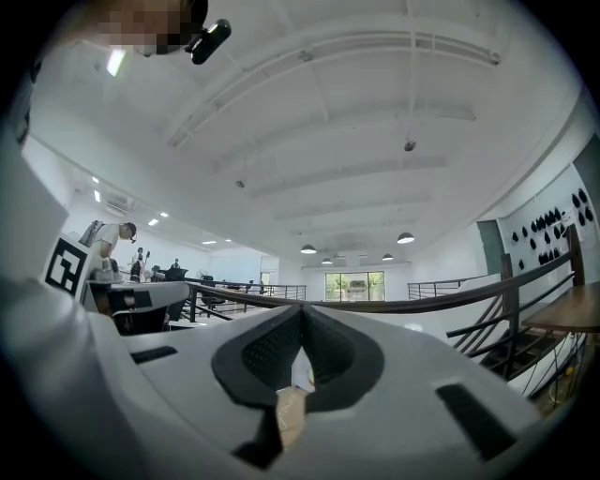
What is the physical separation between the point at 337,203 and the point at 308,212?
107.9cm

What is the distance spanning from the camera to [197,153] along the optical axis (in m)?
2.443

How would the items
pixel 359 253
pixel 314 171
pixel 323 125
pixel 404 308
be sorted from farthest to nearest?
pixel 359 253
pixel 314 171
pixel 323 125
pixel 404 308

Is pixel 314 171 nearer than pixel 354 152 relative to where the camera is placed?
No

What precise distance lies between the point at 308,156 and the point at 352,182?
4.522 ft

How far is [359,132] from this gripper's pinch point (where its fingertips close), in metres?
3.083

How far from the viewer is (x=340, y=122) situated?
78.45 inches

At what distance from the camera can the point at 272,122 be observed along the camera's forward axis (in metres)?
2.065

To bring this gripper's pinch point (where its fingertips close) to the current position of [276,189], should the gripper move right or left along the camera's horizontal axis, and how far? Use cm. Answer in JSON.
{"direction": "left", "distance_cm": 70.4}

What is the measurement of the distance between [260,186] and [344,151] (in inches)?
94.54

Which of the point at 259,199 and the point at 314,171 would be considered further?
the point at 259,199

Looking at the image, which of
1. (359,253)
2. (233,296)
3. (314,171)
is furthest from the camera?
(359,253)

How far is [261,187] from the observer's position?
12.785 feet

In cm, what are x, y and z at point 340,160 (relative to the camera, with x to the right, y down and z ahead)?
(90.1, -170.5, 289.8)

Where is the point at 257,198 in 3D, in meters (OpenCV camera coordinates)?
(-1.380, -1.221, 4.319)

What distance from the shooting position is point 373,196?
3868mm

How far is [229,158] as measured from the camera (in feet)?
9.070

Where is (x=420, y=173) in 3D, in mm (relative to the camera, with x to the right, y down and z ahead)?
(3042, -1593, 2784)

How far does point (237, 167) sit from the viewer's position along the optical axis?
120.05 inches

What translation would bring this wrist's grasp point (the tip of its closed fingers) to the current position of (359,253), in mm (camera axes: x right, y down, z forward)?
(2859, 775, 6429)

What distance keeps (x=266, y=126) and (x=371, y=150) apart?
2.147m

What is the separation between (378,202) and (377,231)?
1.771m

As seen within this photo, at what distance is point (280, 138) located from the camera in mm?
2378

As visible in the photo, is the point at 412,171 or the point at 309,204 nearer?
the point at 412,171

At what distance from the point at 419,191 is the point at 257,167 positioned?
4548mm

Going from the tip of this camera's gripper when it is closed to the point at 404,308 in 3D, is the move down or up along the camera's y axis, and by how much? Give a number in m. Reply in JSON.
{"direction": "down", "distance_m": 0.335}

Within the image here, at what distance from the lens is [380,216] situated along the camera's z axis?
15.129ft
